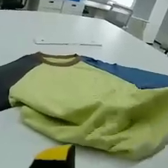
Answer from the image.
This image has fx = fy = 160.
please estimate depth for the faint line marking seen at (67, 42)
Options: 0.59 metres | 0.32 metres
0.59 metres
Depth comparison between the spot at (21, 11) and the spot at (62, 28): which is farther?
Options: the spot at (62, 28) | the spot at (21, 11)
the spot at (21, 11)
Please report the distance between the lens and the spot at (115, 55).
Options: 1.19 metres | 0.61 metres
0.61 metres
